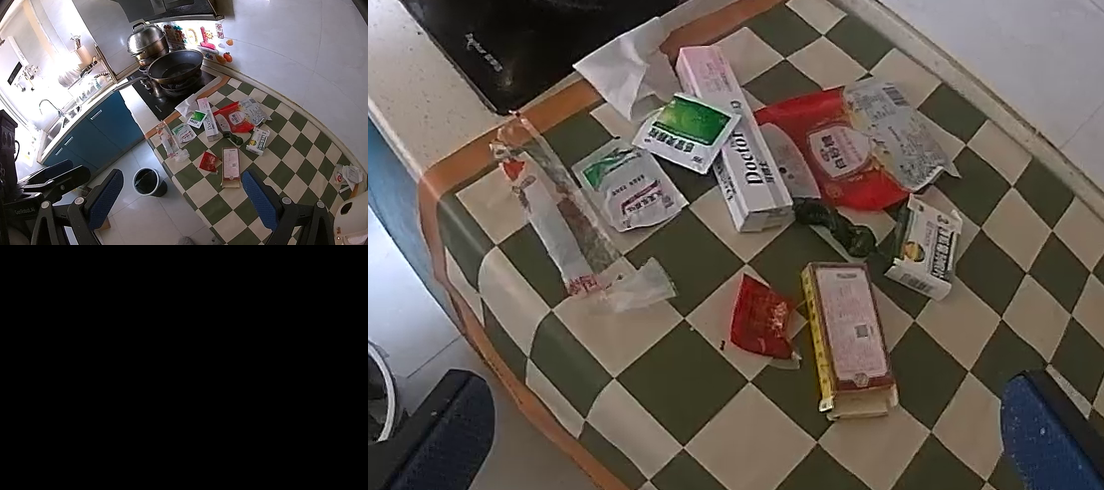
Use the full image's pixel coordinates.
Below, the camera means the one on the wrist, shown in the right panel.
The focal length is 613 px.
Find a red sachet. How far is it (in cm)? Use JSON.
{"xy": [763, 319], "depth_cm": 51.4}
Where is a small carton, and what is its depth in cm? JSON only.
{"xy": [927, 250], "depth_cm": 58.8}
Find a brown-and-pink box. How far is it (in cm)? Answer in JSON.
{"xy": [847, 339], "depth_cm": 51.4}
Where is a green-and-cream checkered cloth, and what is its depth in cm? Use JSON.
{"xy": [942, 464], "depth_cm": 48.7}
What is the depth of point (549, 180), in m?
0.530
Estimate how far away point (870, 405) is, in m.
0.490
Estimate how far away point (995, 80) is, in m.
0.715
